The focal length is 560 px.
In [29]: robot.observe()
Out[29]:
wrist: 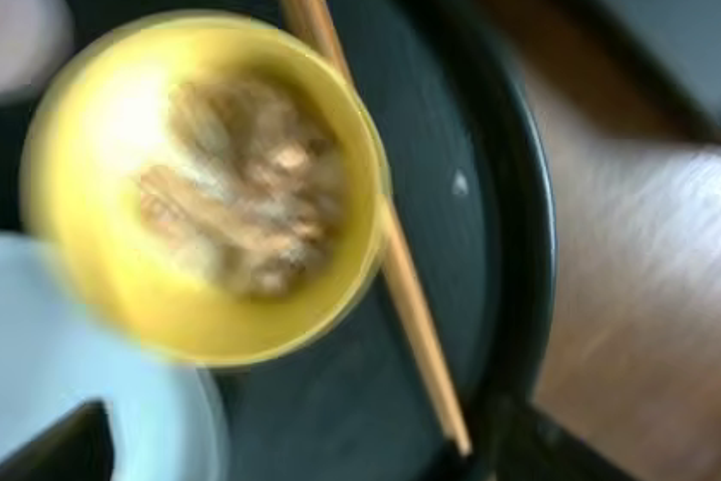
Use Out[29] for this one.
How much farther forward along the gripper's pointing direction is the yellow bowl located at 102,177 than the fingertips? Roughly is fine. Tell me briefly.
Approximately 132 millimeters.
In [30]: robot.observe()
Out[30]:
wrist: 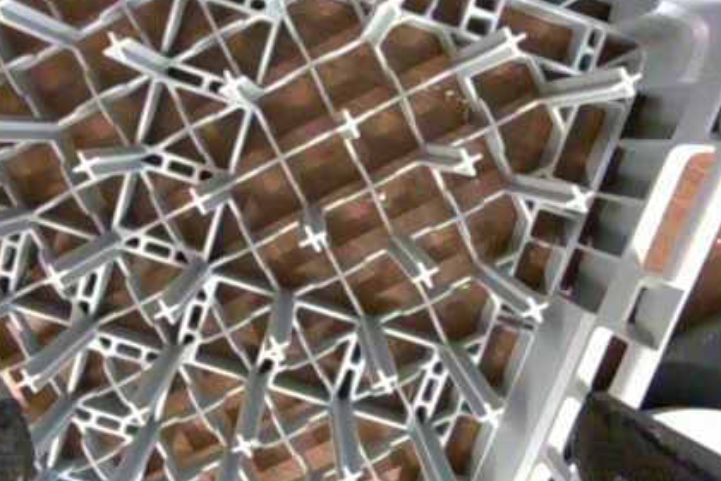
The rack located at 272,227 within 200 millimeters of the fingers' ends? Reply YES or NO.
NO
